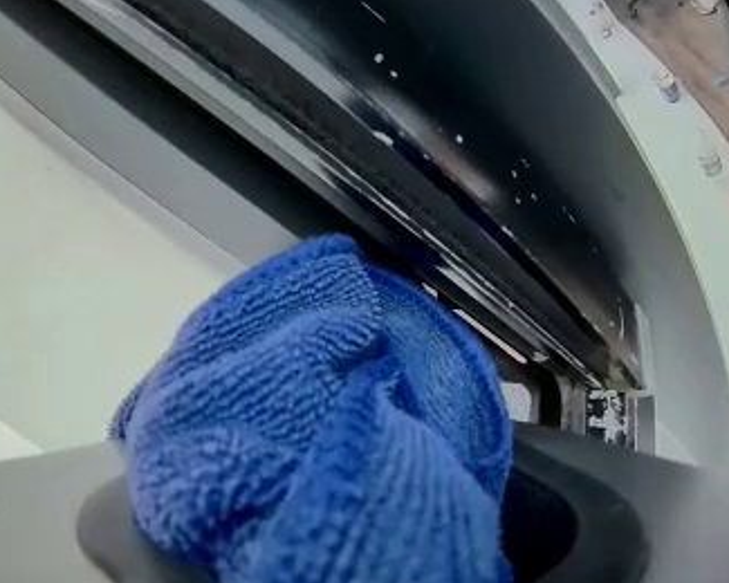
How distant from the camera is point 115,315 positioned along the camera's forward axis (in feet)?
0.33

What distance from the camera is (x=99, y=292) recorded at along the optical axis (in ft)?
0.32

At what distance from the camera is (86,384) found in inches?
3.56

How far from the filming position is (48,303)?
0.09 metres

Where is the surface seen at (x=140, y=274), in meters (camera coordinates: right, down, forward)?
(-0.078, -0.004, 0.105)

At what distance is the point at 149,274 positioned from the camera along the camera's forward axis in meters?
0.11

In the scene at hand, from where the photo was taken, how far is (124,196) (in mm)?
101

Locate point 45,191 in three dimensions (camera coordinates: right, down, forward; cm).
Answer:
(-11.1, -3.1, 8.8)

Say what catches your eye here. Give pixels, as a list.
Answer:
- cloth (319,498)

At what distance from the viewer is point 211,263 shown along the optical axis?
0.401 ft

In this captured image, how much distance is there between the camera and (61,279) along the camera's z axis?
90 mm
